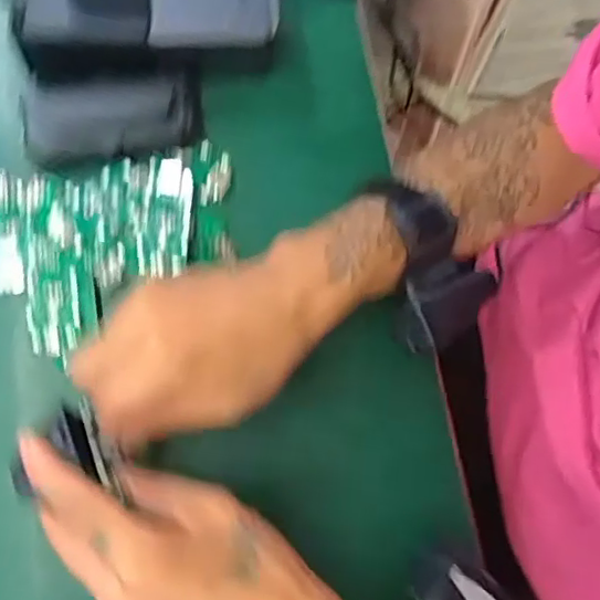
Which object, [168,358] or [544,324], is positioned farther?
[544,324]

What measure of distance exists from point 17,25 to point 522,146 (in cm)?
30.2

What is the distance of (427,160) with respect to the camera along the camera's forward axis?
0.400m

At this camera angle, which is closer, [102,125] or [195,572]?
[195,572]

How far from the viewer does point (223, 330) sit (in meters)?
0.317

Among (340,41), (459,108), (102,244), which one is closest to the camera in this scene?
(102,244)

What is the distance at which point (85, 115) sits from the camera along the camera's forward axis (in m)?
0.404

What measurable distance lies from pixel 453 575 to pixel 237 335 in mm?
158

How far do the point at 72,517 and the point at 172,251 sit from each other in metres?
0.164

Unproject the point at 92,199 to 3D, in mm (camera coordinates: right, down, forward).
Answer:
(-127, -61, 400)

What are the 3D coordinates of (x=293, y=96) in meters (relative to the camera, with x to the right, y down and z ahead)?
(-0.005, -0.134, 0.438)

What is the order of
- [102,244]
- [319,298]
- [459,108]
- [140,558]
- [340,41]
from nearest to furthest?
[140,558] → [319,298] → [102,244] → [340,41] → [459,108]

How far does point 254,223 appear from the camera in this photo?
428mm

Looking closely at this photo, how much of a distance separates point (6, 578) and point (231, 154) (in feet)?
1.026

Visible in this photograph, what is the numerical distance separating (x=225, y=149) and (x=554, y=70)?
1.035 meters

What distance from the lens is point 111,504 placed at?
29.7 centimetres

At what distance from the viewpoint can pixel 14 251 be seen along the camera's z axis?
396 millimetres

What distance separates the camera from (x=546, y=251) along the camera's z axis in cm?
50.9

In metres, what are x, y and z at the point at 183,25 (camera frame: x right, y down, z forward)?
(-0.069, -0.163, 0.392)

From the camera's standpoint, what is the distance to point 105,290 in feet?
1.298

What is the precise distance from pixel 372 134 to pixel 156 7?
0.161m

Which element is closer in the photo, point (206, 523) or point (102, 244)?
point (206, 523)

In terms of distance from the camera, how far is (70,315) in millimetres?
389
